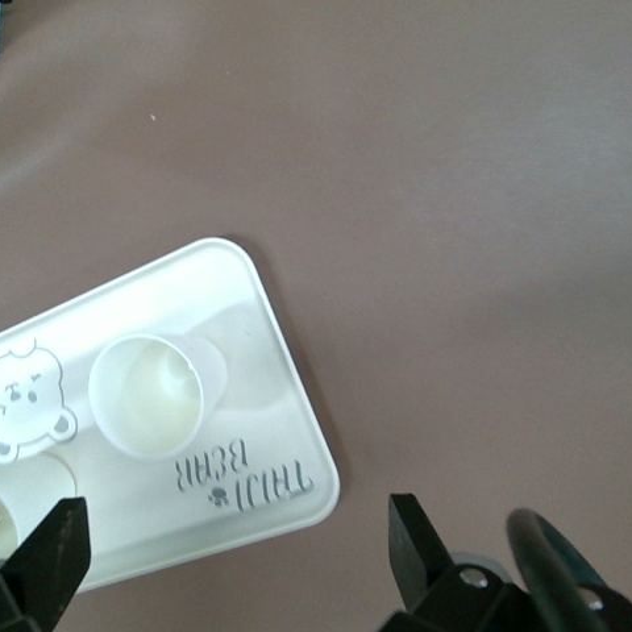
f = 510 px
Q1. Which lateral direction increases the gripper's distance from the cup?
A1. Right.

Q2. in this photo, which way does the cup have to slide to end up at the tray at column 256, row 479: right or left?
A2. Right.

